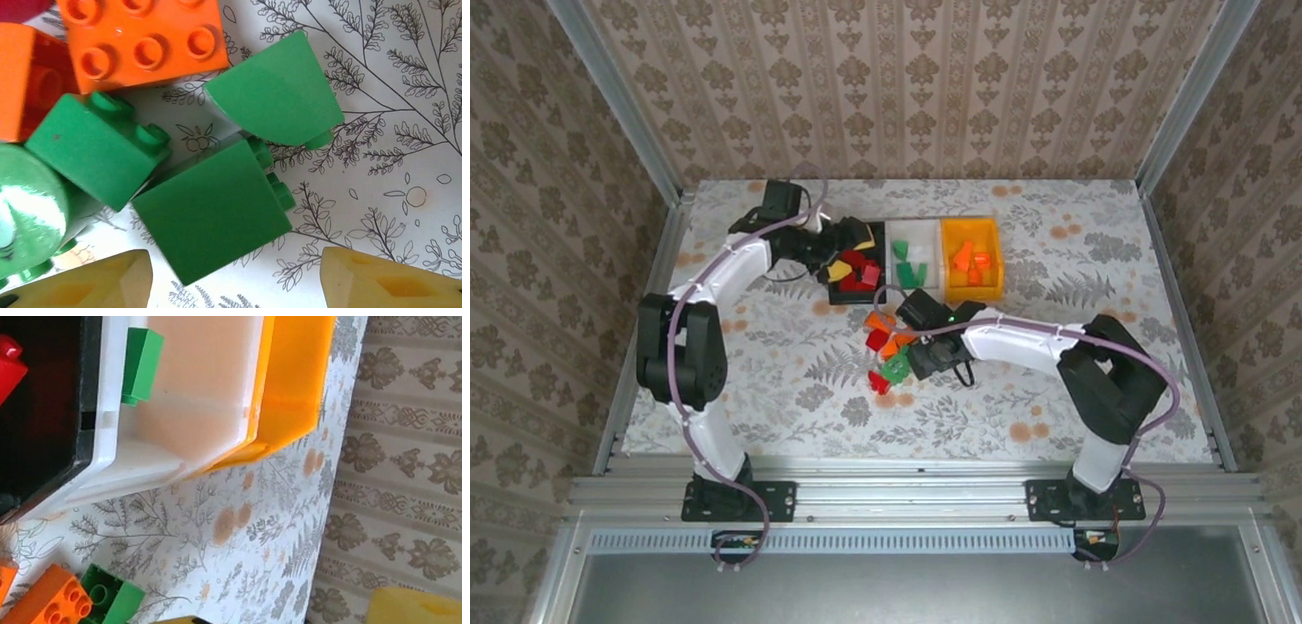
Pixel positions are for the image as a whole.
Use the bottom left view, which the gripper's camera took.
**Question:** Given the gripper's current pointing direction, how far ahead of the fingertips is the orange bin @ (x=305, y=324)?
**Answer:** Around 0.287 metres forward.

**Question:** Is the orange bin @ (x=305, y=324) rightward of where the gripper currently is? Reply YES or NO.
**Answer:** YES

